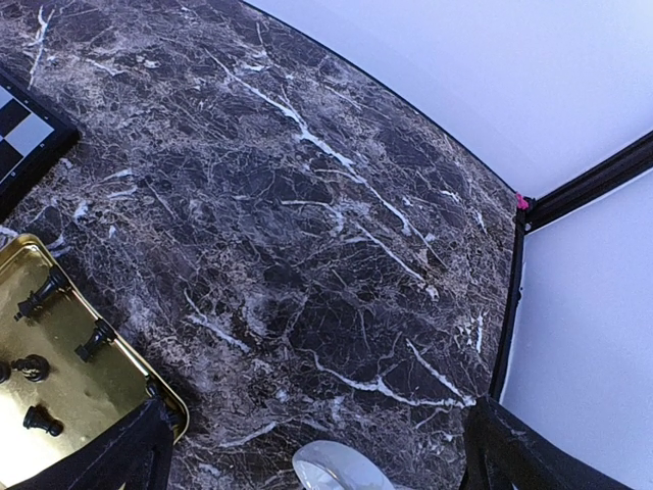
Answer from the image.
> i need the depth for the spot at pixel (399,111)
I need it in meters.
0.392
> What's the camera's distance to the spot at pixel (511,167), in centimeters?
44.4
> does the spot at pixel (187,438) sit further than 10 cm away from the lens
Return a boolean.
True
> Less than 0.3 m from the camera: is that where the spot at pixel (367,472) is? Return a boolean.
True
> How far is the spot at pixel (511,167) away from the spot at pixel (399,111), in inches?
7.7
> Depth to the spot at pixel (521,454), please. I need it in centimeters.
6.2
